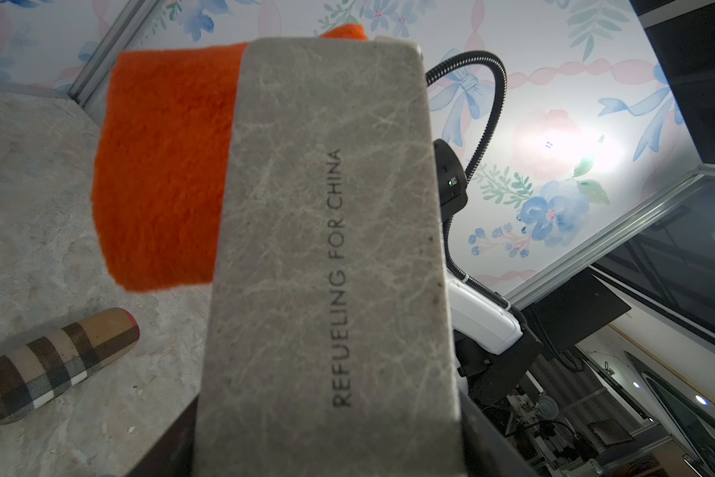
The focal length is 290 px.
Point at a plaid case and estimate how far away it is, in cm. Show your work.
Pixel: (30, 375)
Edges: (38, 338), (68, 388)
Apparent span = sqrt((68 - 38)^2 + (388 - 338)^2) = 58 px
Actual span ≈ 5.9 cm
Depth = focal length * actual span / apparent span = 290 * 5.9 / 58 = 29.5 cm
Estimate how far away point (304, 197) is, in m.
0.086
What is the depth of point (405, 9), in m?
0.595
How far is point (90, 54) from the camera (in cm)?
64.4
